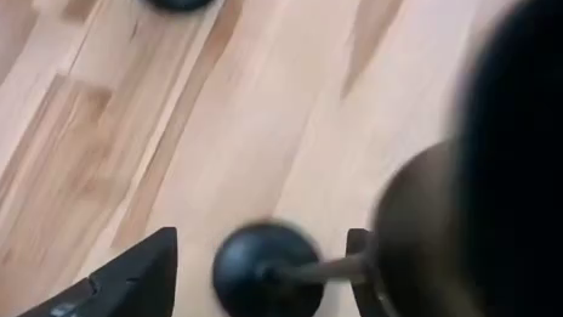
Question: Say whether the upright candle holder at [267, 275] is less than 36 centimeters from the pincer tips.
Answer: yes

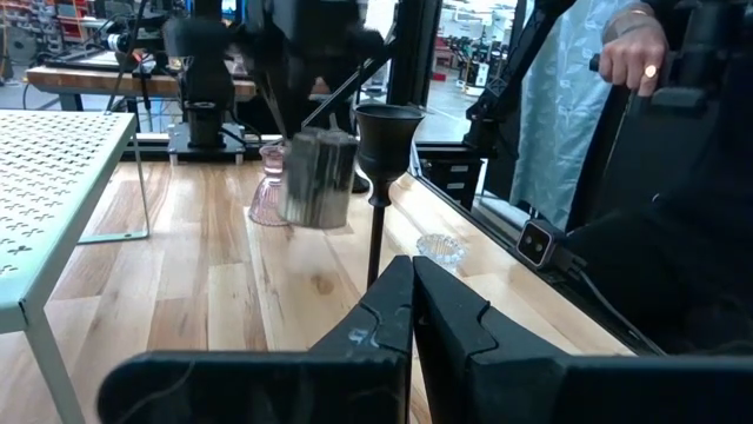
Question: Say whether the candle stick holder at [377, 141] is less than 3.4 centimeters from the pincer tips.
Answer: no

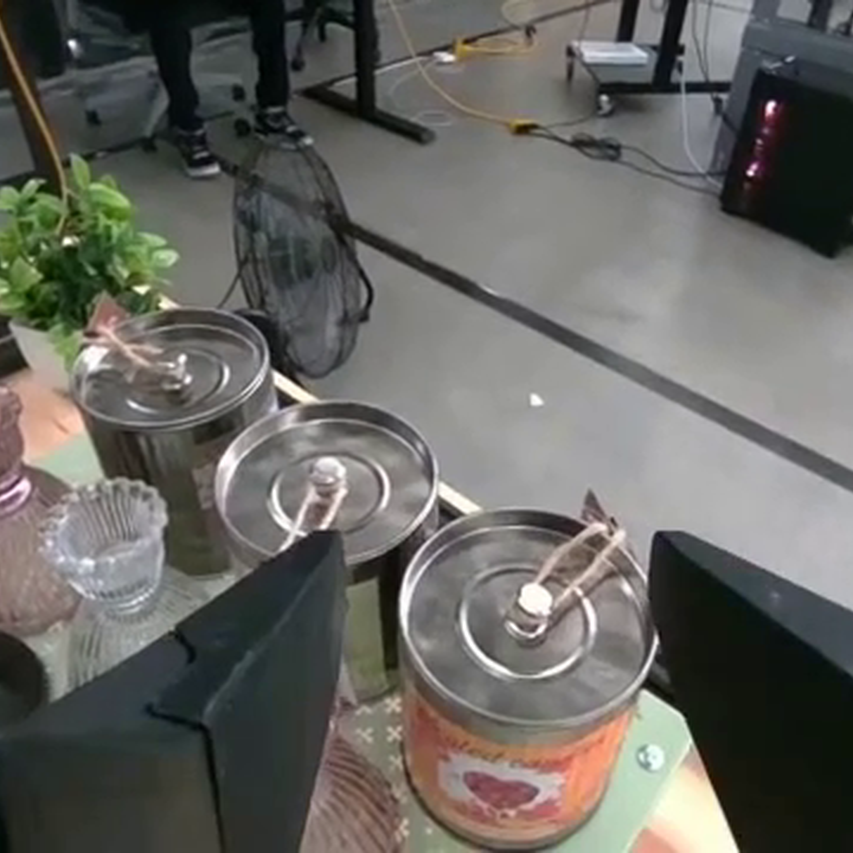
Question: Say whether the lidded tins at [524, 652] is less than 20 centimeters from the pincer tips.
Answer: yes

